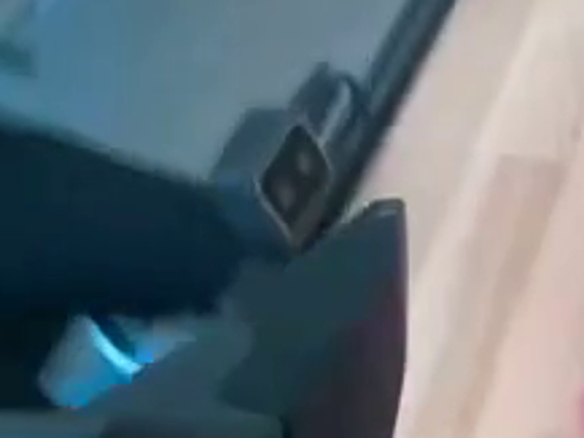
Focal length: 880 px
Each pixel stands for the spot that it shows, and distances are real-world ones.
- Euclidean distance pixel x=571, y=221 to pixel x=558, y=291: 35 mm.
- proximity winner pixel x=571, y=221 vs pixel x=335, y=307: Pixel x=335, y=307.
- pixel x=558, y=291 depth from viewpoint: 344 mm.
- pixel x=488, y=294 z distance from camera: 357 mm.
